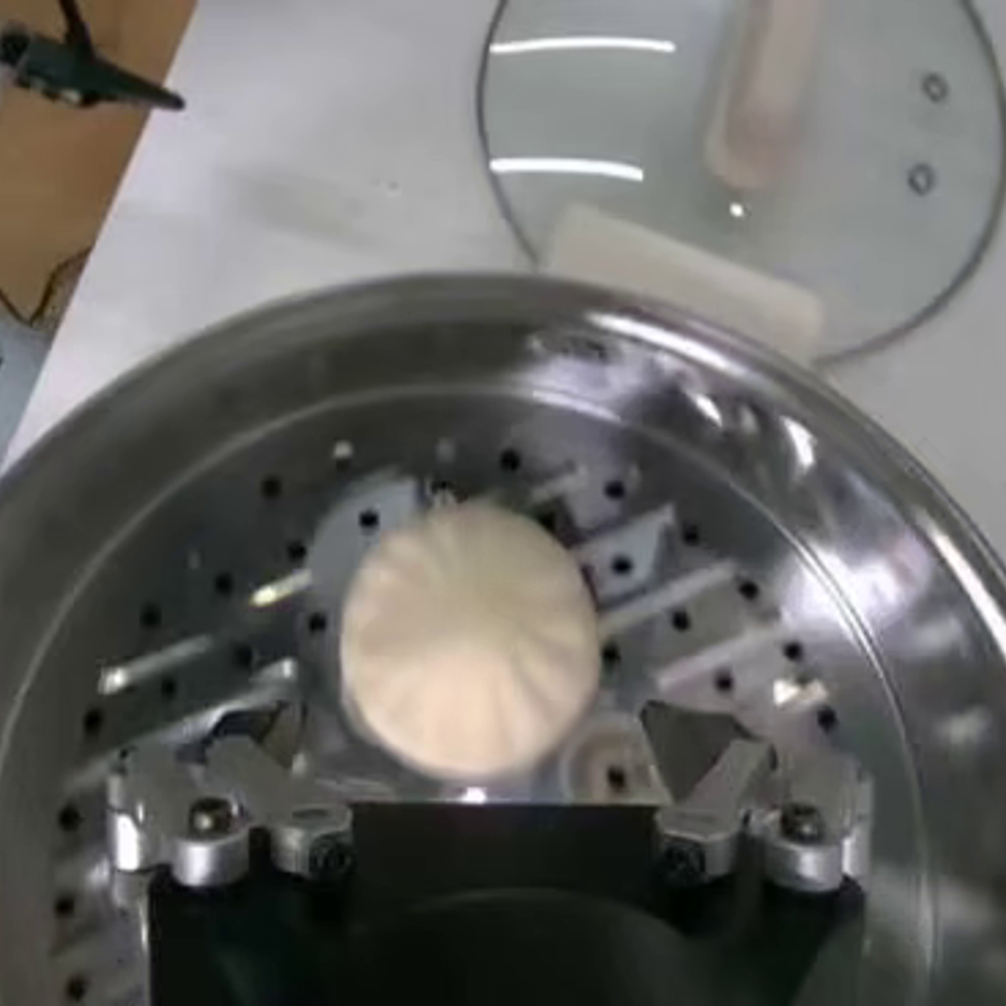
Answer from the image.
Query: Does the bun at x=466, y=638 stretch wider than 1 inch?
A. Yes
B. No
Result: A
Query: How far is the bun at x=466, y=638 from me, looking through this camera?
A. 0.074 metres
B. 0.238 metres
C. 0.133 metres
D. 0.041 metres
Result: B
